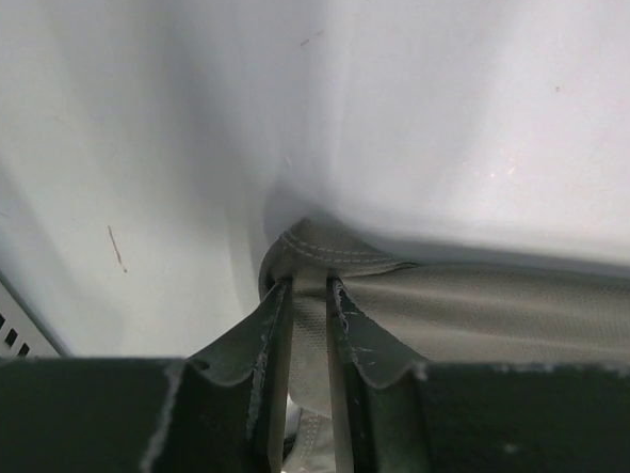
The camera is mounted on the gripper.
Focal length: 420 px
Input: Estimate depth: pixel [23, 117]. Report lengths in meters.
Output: Looks like 0.136 m.
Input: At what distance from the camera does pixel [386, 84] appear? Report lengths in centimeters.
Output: It's about 11.5 cm away.
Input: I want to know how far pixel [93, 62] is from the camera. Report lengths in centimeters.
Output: Maybe 12.1 cm.
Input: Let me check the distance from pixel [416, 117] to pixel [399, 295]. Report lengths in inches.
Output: roughly 2.5 in
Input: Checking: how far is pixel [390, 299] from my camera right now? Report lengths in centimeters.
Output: Close to 15.3 cm.
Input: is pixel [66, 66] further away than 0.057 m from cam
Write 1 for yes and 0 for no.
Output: 1
